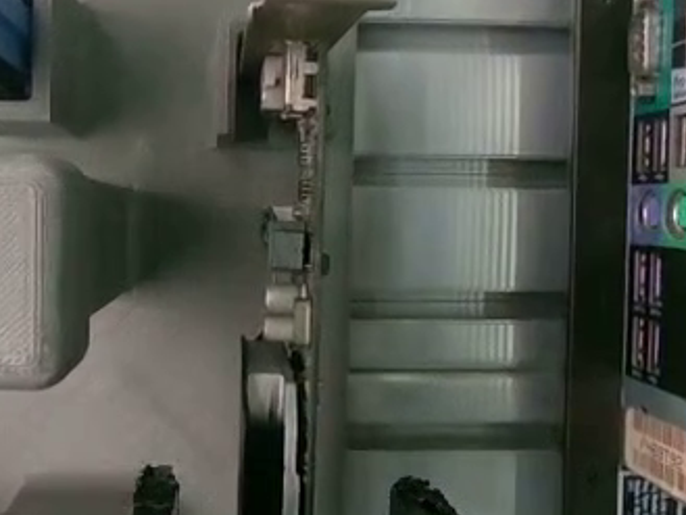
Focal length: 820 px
The range from the camera to the gpu at (x=284, y=497) is 0.16 m.
The estimated depth of the spot at (x=564, y=219) from the camera is 0.25 m.
The z-distance from the camera to the spot at (x=584, y=263) is 0.24 m.
The depth of the spot at (x=374, y=46) is 0.24 m.
